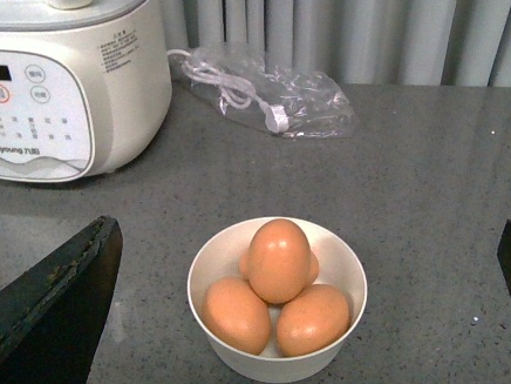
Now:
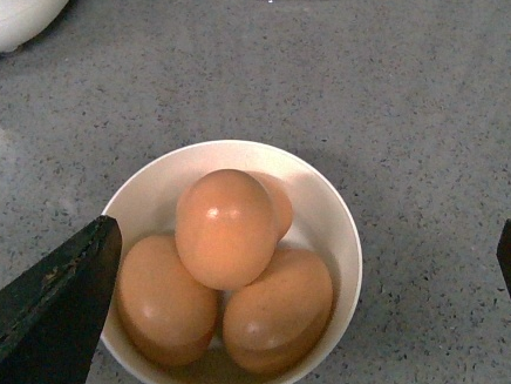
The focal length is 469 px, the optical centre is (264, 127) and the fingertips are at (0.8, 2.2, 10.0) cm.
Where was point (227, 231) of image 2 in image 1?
[280, 257]
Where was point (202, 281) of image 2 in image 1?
[262, 295]
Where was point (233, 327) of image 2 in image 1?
[283, 326]
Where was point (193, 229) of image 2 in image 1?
[257, 260]
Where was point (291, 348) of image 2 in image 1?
[323, 337]
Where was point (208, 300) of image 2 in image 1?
[266, 312]
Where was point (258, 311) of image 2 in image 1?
[299, 313]
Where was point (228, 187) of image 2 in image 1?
[281, 229]
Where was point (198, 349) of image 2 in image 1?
[260, 342]
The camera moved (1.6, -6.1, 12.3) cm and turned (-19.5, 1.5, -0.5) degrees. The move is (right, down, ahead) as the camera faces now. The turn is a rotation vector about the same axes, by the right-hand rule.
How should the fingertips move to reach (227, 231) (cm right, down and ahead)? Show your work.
Match in image 1: (280, 257)
Lens distortion: small
With the camera's turn undone = (280, 257) rotated by (19.5, -1.5, 0.5) degrees = (267, 94)
Shift in y = 94 − 231 = -137 px
Pixels from centre = 94 − 127 = -33 px
Depth = (focal length × move down − pixels from centre × move ahead) / shift = (469 × (-6.1) − (-33) × 12.3) / (-137) = (-2860.9 − (-405.9)) / (-137) = -2455 / (-137) = 17.9 cm
Right of the camera = (x − centre x) × depth / focal length = (227 − 264) × 17.9 / 469 = -1.4 cm
Down from the camera = (y − centre y) × depth / focal length = (231 − 127) × 17.9 / 469 = 4.0 cm
Offset = (right, down, depth) − fingertips = (-1.4, 4.0, 17.9) − (0.8, 2.2, 10.0) = (-2.2, 1.8, 7.9) cm
Between the fingers? no
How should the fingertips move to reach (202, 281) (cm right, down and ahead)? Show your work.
Match in image 1: (262, 295)
Lens distortion: small
With the camera's turn undone = (262, 295) rotated by (19.5, -1.5, 0.5) degrees = (249, 129)
Shift in y = 129 − 281 = -152 px
Pixels from centre = 129 − 127 = 2 px
Depth = (focal length × move down − pixels from centre × move ahead) / shift = (469 × (-6.1) − 2 × 12.3) / (-152) = (-2860.9 − 24.6) / (-152) = -2885.5 / (-152) = 19.0 cm
Right of the camera = (x − centre x) × depth / focal length = (202 − 264) × 19.0 / 469 = -2.5 cm
Down from the camera = (y − centre y) × depth / focal length = (281 − 127) × 19.0 / 469 = 6.2 cm
Offset = (right, down, depth) − fingertips = (-2.5, 6.2, 19.0) − (0.8, 2.2, 10.0) = (-3.3, 4.0, 9.0) cm
Between the fingers? no
